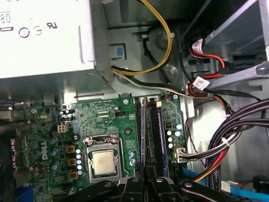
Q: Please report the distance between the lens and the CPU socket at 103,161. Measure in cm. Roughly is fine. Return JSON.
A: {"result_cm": 23}
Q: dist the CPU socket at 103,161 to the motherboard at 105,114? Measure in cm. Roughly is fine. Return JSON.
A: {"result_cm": 7}
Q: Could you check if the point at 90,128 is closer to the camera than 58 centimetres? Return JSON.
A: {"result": true}
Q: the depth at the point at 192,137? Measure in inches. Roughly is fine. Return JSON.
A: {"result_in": 10}
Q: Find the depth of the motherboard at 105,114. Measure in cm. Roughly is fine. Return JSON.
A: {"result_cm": 24}
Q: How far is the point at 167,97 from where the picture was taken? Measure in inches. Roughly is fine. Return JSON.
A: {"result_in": 9}
